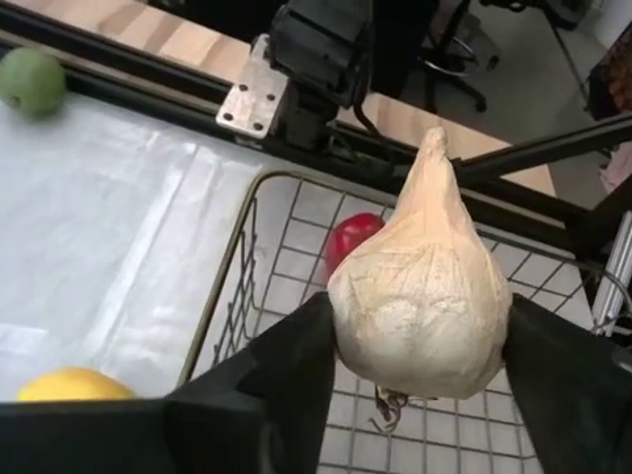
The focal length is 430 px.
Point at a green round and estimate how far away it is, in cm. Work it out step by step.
Location: (28, 78)
Edge pixels: (17, 109), (45, 53)
Apparent size = √((45 - 17)² + (109 - 53)²) = 63 px
Physical size ≈ 5.3 cm
Distance = focal length · physical size / apparent size = 430 · 5.3 / 63 = 36.2 cm
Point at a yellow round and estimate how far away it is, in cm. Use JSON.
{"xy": [69, 383], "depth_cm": 22.3}
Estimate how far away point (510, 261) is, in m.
0.479
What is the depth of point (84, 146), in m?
0.368
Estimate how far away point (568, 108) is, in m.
2.916
